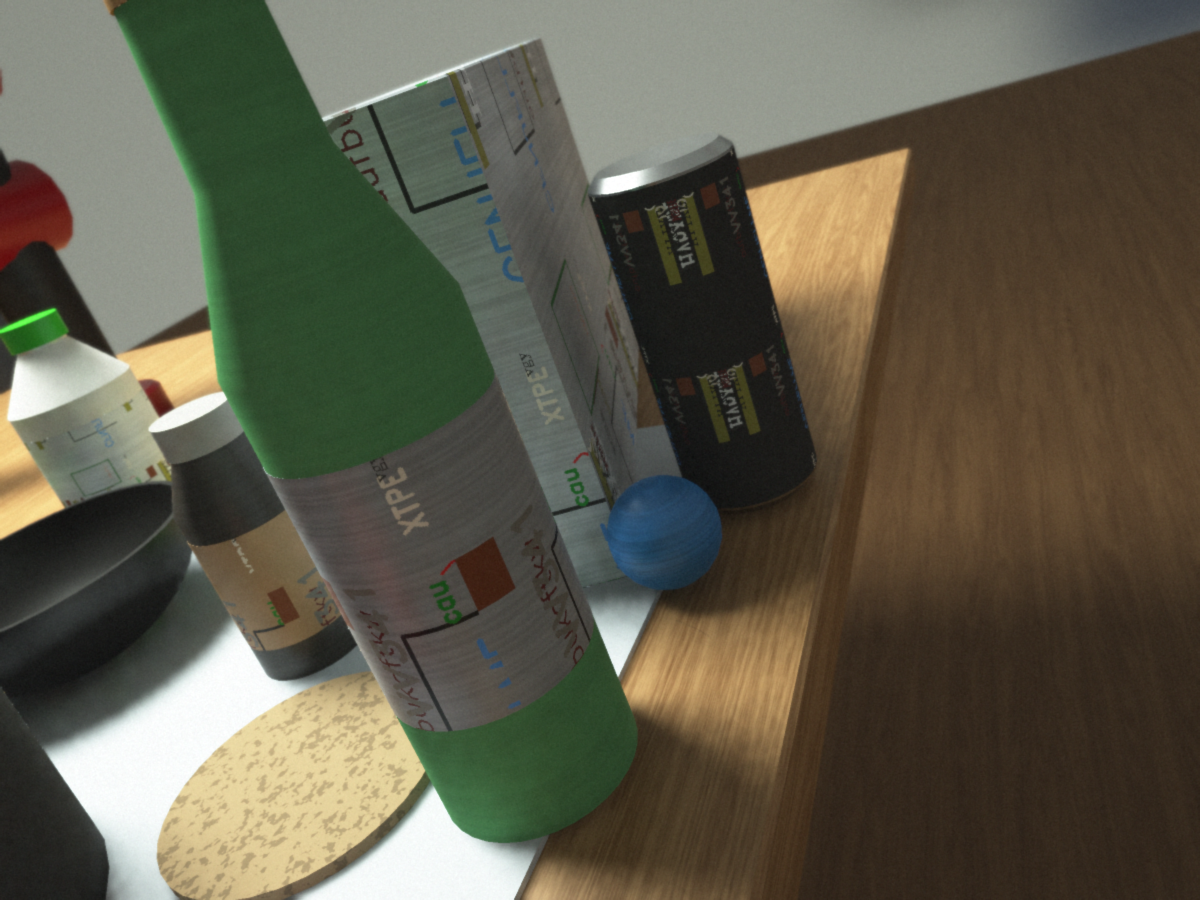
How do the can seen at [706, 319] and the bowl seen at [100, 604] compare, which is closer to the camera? Going with the can.
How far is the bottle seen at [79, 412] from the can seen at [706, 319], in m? Approximately 0.353 metres.
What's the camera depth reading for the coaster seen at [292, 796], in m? 0.296 metres.
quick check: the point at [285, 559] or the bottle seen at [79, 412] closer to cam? The point at [285, 559] is in front.
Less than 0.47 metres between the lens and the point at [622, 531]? yes
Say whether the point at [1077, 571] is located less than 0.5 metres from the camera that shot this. no
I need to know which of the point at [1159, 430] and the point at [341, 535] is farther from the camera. It's the point at [1159, 430].
